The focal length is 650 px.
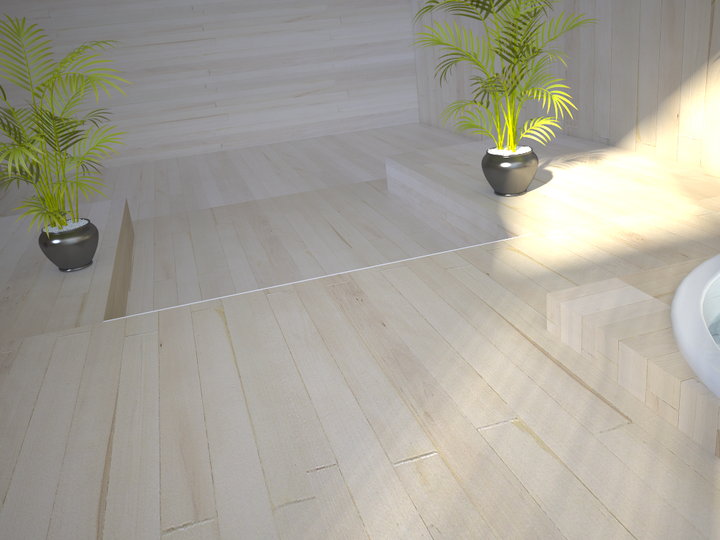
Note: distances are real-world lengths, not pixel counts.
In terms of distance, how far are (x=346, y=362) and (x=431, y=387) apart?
11.9 inches

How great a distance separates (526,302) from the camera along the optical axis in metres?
2.25

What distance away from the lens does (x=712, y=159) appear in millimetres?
3571

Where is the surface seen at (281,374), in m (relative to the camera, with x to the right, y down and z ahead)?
(-0.23, 0.31, 1.97)

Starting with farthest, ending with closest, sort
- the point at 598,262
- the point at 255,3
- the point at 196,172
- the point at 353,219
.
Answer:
the point at 255,3 > the point at 196,172 > the point at 353,219 > the point at 598,262

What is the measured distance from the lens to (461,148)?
4.74 metres

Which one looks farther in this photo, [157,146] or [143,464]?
[157,146]

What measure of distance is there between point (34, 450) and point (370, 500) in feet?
3.02

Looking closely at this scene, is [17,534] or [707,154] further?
[707,154]

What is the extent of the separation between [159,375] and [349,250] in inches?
71.1

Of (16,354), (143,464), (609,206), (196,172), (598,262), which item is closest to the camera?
(143,464)

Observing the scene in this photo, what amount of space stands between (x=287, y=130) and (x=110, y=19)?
212cm

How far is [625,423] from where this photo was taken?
1.59 metres

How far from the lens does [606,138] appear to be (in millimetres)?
4412

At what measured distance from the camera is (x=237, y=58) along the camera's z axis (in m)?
6.86

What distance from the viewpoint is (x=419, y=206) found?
4254 millimetres

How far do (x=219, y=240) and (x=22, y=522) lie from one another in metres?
2.73

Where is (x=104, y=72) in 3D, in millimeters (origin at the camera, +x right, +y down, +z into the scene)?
(-2617, -2023, 6535)

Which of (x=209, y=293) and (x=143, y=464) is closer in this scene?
(x=143, y=464)

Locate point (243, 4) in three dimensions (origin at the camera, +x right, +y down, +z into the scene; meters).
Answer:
(-1.23, -2.80, 6.70)

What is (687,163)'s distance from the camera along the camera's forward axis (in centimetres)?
375

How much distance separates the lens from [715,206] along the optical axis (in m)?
2.98

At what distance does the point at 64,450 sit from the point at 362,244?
7.51ft
